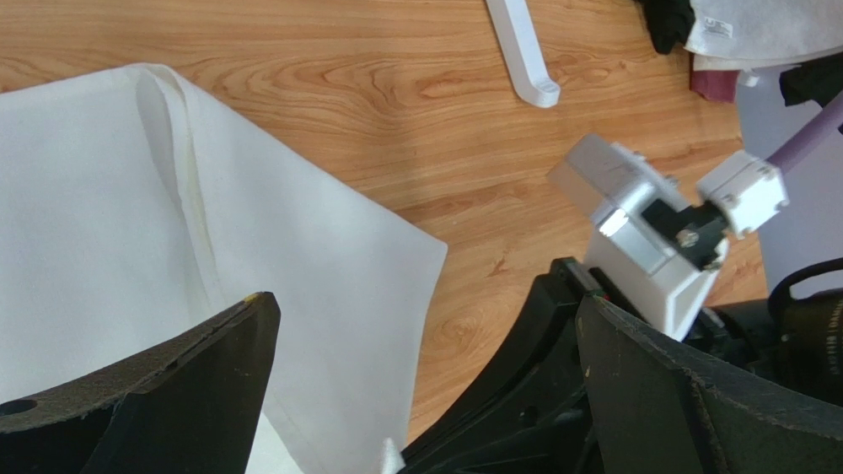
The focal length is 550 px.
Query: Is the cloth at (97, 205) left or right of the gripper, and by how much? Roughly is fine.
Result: 18 cm to the left.
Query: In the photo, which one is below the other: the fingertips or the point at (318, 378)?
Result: The point at (318, 378).
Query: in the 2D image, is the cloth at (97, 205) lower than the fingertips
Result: No.
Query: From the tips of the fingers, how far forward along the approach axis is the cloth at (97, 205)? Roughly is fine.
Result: 12 cm.
